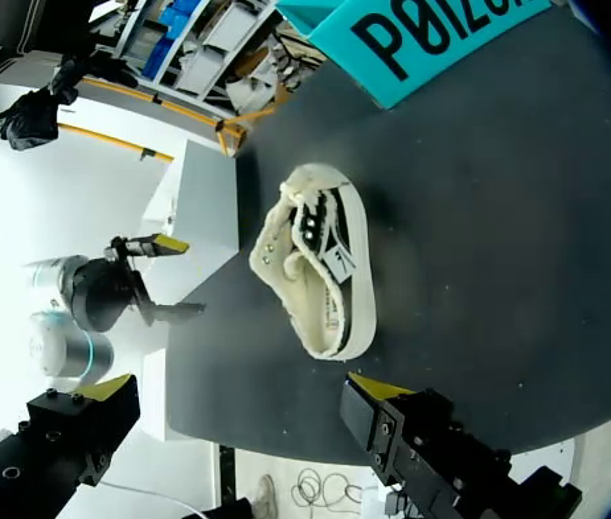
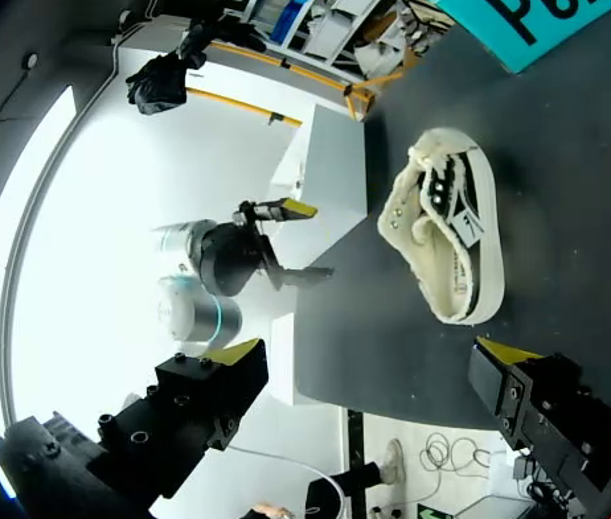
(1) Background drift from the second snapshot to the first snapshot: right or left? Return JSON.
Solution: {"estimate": "left"}
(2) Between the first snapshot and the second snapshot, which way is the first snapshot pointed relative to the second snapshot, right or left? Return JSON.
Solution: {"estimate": "right"}
